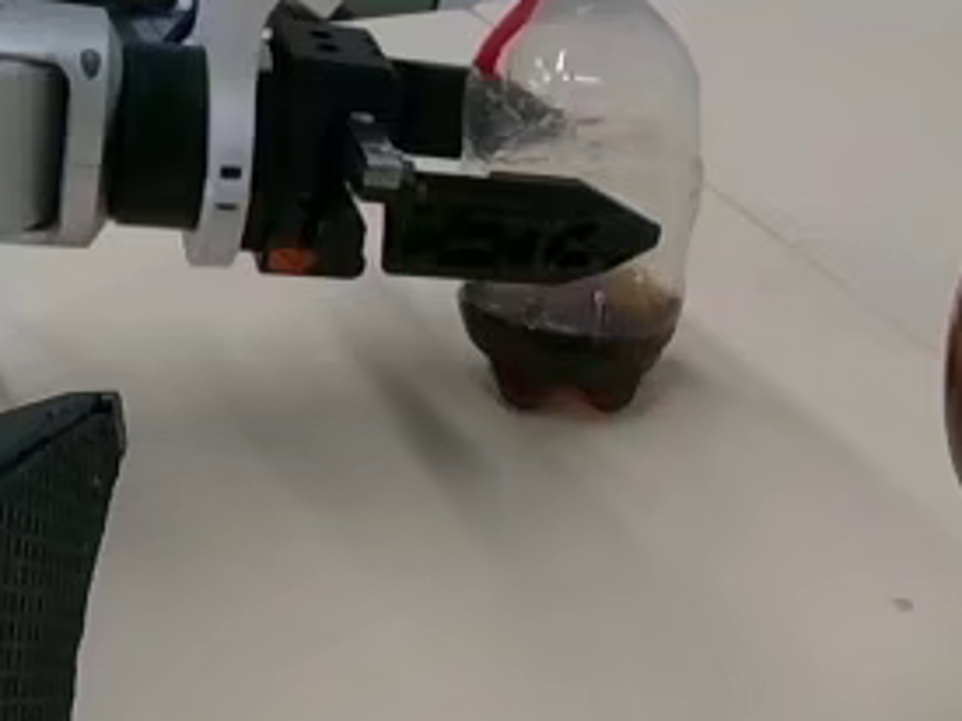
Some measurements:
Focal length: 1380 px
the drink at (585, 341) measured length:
5.3cm
